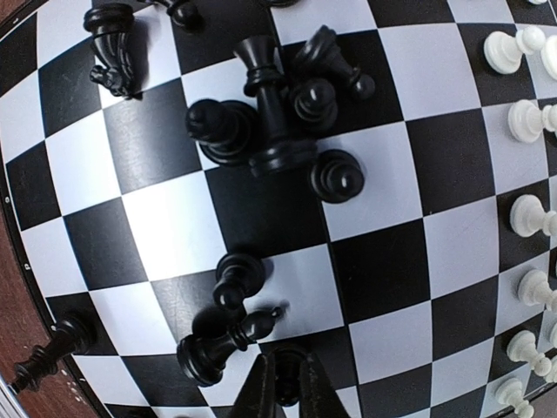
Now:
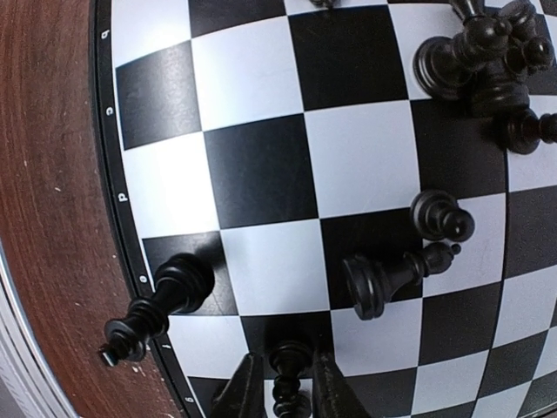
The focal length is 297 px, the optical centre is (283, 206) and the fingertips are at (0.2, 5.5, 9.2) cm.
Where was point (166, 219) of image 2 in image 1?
[56, 282]
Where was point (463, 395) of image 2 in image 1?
out of view
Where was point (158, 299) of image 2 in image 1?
[51, 346]
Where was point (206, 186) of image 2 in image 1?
[73, 258]
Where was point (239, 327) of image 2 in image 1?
[122, 365]
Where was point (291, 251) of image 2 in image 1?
[137, 306]
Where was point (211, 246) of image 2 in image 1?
[87, 303]
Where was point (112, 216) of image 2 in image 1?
[24, 280]
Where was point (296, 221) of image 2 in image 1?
[134, 284]
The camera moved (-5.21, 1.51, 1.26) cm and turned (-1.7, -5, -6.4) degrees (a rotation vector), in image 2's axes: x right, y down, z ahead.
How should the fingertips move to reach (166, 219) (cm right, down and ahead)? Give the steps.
In image 1: (56, 282)
Lens distortion: too large to triangulate
Estimated depth: about 9.5 cm
Right of the camera: about -3.9 cm
Down from the camera: about 0.4 cm
Offset = (right, down, depth) - fingertips = (-3.9, 0.4, 9.5) - (0.2, 5.5, 9.2) = (-4.1, -5.1, 0.3) cm
Would the fingertips close on that exact spot? no
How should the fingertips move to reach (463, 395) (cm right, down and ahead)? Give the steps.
In image 1: out of view, so can't triangulate
Estimated depth: about 9.4 cm
Right of the camera: about 7.9 cm
Down from the camera: about 8.3 cm
Offset = (right, down, depth) - fingertips = (7.9, 8.3, 9.4) - (0.2, 5.5, 9.2) = (7.7, 2.8, 0.2) cm
Would the fingertips close on that exact spot? no
